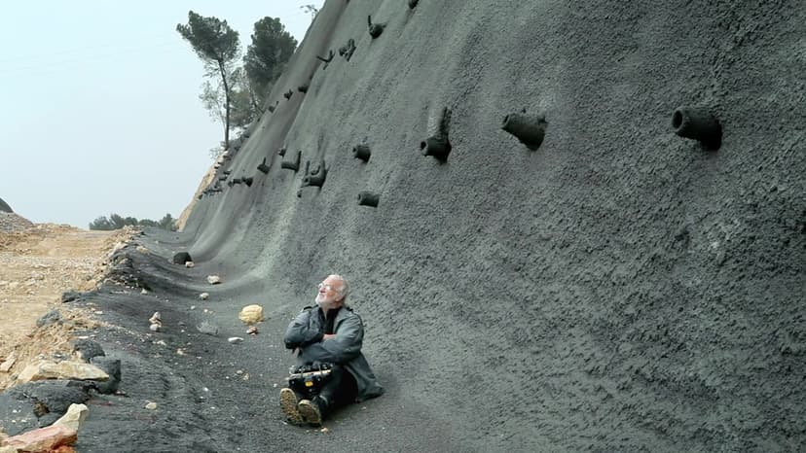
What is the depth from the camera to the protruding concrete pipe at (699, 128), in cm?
355.5
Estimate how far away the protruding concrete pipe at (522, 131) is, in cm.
508.2
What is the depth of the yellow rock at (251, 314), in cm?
888.3
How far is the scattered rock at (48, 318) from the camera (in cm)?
696.5
